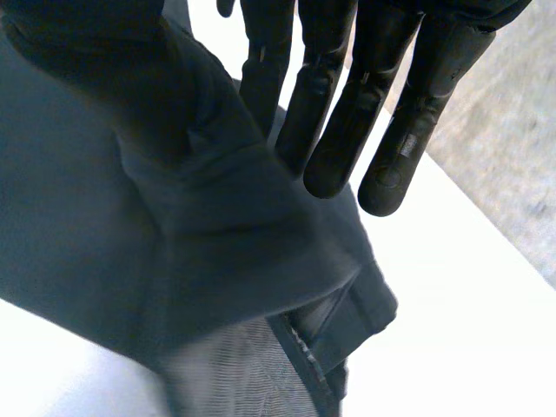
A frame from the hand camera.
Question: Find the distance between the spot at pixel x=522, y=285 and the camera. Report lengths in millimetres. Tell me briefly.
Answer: I'd say 505mm.

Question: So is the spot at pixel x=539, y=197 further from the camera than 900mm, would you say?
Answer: No

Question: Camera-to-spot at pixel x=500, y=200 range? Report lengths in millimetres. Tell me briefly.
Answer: That's 591mm.

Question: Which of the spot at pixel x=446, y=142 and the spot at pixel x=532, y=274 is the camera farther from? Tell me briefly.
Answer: The spot at pixel x=446, y=142 is farther.

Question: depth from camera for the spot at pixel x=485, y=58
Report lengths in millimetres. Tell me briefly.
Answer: It's about 571mm away.

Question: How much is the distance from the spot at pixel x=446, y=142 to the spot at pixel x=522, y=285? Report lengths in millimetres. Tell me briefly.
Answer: Close to 275mm.

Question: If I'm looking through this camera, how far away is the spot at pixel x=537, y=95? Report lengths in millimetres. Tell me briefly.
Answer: It's roughly 532mm from the lens.

